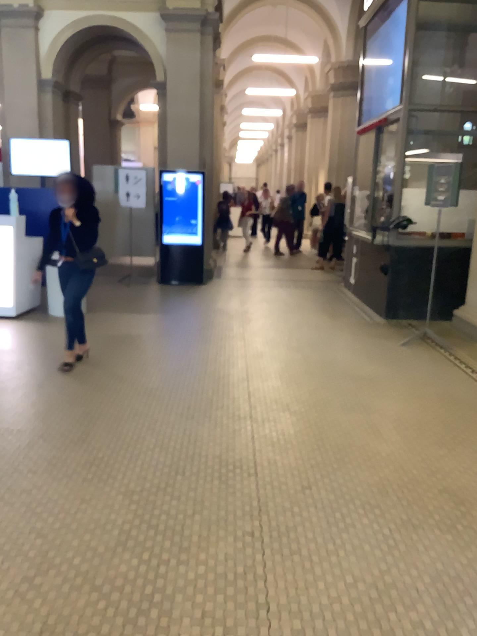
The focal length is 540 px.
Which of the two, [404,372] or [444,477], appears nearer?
[444,477]

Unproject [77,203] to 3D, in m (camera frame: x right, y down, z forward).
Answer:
(-1.32, -0.88, 4.39)

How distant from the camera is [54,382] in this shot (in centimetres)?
413

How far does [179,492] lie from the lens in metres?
2.69

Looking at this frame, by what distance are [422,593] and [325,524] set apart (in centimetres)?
52

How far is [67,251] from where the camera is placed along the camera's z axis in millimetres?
4488

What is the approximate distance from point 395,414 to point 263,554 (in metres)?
1.77

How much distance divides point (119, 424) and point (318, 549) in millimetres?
1627

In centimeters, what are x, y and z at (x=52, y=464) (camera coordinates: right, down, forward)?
(-101, 84, 292)

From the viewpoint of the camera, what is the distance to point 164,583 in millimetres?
2074

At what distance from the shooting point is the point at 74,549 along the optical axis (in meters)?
2.25

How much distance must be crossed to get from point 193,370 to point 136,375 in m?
0.48

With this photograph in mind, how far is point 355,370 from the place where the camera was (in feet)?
15.0

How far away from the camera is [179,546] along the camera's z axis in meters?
2.29

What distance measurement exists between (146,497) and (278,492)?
0.66 meters

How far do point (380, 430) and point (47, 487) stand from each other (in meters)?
2.04

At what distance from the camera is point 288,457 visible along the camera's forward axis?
3094 millimetres

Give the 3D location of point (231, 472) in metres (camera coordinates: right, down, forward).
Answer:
(-0.04, 0.88, 2.91)

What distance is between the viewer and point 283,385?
4.22 metres
